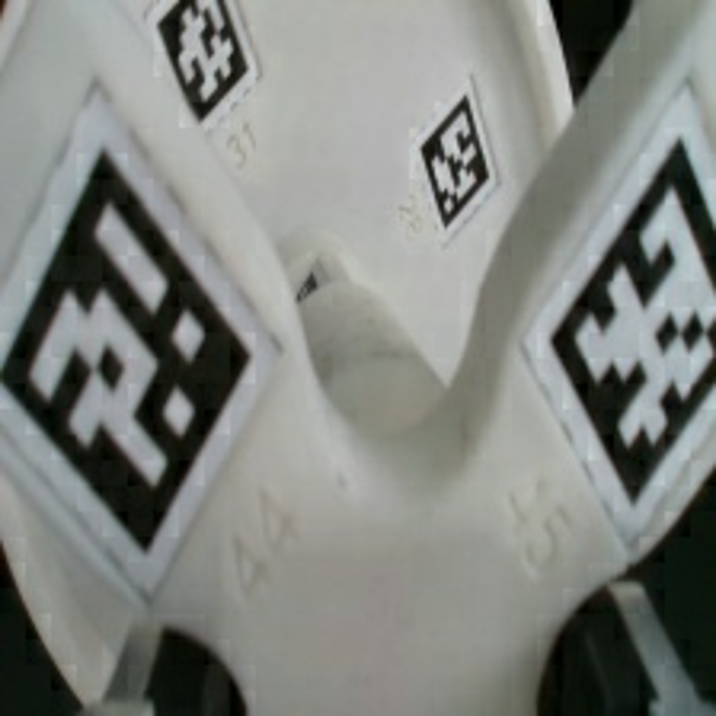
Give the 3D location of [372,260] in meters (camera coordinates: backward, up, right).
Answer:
(-0.185, 0.019, 0.003)

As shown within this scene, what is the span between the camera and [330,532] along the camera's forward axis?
0.067 metres

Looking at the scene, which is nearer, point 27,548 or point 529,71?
point 27,548

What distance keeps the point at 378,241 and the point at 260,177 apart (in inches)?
1.73

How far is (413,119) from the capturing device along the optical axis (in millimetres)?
180

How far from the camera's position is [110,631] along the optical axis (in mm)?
177

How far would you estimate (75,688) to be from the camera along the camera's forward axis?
167 millimetres

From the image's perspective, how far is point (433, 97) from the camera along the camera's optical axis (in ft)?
0.592

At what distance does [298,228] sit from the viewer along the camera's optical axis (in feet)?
0.581

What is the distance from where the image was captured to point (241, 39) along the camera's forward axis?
16.4cm

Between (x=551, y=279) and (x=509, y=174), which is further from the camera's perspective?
(x=509, y=174)

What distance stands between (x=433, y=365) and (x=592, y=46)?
91mm

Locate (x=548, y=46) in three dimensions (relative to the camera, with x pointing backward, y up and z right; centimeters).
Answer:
(-17.4, 5.9, 6.4)

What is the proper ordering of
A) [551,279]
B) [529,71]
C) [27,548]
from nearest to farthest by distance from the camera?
[551,279] → [27,548] → [529,71]

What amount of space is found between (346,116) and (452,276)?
0.053 metres

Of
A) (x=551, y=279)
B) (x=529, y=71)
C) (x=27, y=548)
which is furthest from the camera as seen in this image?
(x=529, y=71)

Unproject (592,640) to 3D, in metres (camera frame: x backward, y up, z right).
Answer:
(-0.071, -0.023, 0.032)

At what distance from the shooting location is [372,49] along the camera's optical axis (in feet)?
0.568

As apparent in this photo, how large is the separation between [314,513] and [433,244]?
0.434 feet

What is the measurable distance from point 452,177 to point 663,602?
0.157 meters

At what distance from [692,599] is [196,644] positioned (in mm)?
252

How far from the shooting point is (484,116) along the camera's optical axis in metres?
0.186
